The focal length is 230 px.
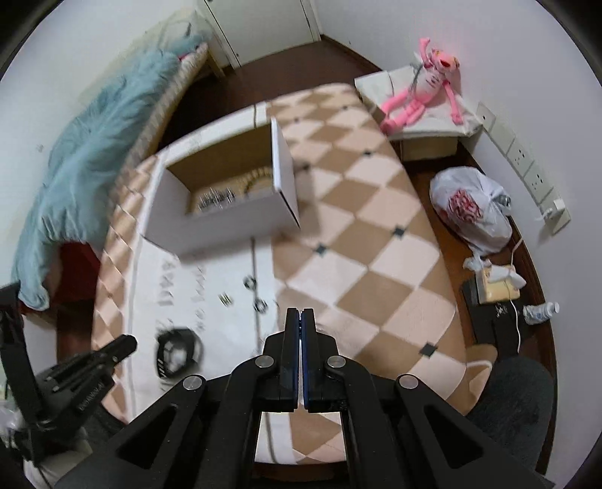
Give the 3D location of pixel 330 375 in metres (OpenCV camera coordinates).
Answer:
(0.011, 0.042, 0.074)

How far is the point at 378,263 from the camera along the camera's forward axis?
220 millimetres

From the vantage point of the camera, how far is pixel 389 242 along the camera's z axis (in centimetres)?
22.4

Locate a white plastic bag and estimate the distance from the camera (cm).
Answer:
(470, 211), 46.7 cm

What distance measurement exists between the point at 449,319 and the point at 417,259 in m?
0.068

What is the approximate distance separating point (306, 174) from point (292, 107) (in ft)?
0.607

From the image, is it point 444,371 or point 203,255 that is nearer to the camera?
point 444,371

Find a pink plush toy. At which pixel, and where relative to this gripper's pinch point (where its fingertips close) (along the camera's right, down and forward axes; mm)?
(424, 89), offset (425, -601, 419)

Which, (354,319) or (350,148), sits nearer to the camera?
(354,319)

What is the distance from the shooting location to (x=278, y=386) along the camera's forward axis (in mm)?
71

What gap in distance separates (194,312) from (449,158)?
93.1 cm

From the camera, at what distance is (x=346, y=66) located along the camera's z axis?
1204 millimetres

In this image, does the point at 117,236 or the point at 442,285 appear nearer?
the point at 442,285

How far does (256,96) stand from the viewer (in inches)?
50.34

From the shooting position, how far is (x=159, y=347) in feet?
0.799

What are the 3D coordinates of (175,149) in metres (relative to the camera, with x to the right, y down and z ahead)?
(-0.276, -0.236, 0.424)

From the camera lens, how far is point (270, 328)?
225 millimetres

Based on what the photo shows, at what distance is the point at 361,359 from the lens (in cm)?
19.0

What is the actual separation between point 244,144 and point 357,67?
1532 mm
